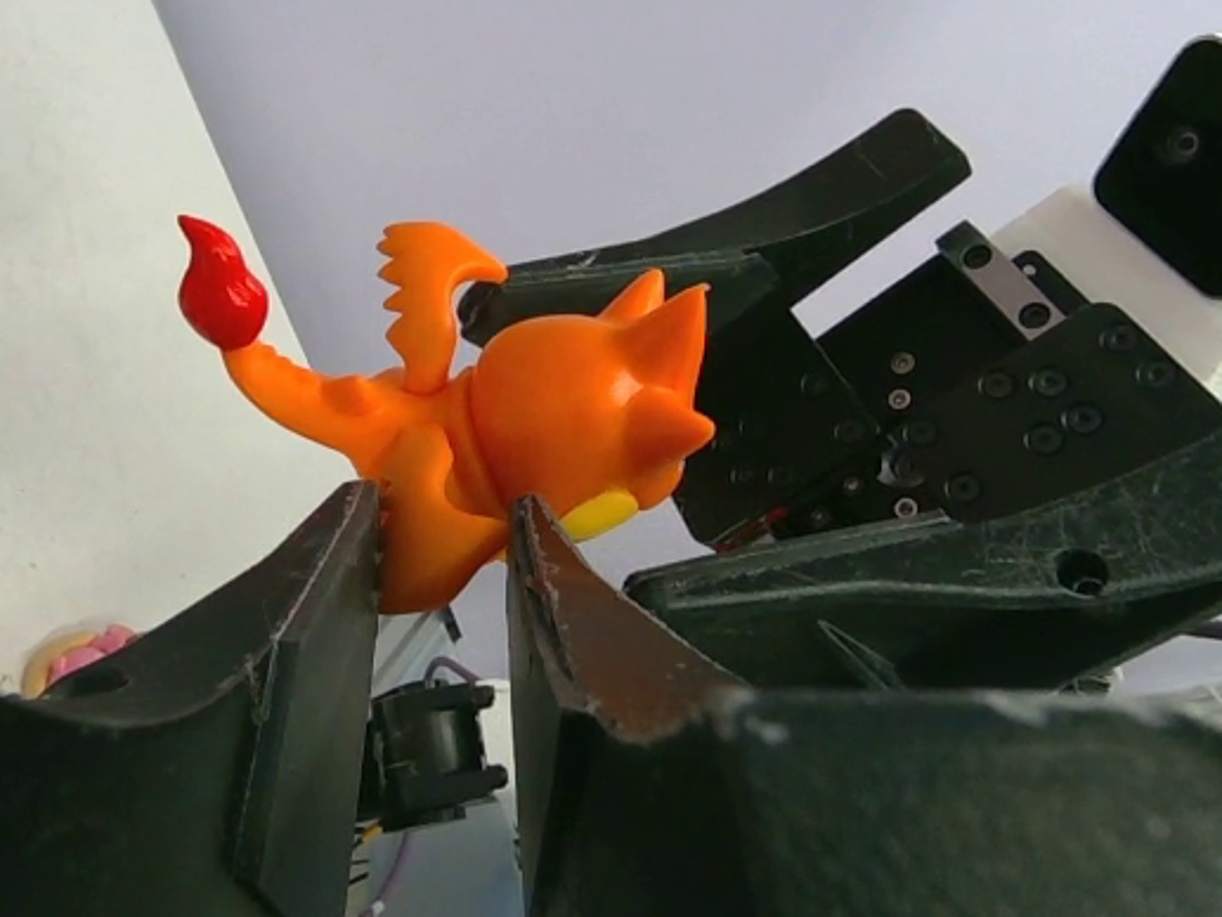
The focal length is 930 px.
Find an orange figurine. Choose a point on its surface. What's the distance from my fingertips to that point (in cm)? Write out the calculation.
Where the fingertips would meet: at (441, 510), depth ≈ 14.9 cm
Orange figurine: at (568, 414), depth ≈ 14.8 cm
Forward = object depth - fingertip depth = 14.8 - 14.9 = -0.1 cm
Right of the fingertips ≈ 2.0 cm
Down from the fingertips ≈ -1.5 cm
Distance = √(forward² + right² + down²) = √((-0.1)² + 2.0² + (-1.5)²) = 2.5 cm
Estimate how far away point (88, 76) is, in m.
0.674
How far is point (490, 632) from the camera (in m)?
0.910
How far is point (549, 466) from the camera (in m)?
0.148
